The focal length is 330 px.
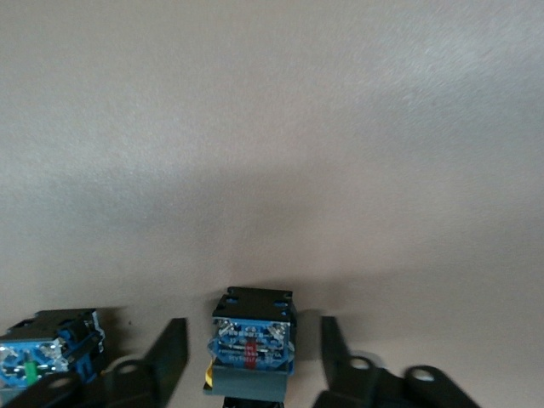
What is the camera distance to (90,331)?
0.544ft

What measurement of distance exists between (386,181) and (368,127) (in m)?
0.02

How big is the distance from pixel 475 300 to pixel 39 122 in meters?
0.22

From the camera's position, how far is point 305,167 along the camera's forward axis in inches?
5.71

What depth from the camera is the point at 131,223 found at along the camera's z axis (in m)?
0.16

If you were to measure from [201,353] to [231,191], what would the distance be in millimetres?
87

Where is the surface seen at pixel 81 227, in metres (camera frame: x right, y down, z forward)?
(-0.094, 0.012, 0.162)

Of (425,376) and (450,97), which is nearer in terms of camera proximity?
(425,376)

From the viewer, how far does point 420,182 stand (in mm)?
141

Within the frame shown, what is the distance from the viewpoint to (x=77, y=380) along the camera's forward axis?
0.10 meters

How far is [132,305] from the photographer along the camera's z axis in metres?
0.17

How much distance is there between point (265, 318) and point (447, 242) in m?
0.09

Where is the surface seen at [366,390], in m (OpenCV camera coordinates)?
(0.028, 0.055, 0.096)

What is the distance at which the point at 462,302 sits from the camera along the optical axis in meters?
0.15

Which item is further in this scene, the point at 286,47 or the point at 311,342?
the point at 311,342

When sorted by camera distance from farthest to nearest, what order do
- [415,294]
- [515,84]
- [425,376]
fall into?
1. [415,294]
2. [515,84]
3. [425,376]

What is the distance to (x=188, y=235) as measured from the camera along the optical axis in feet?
0.52

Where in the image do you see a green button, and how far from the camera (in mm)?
[31,371], 151 mm
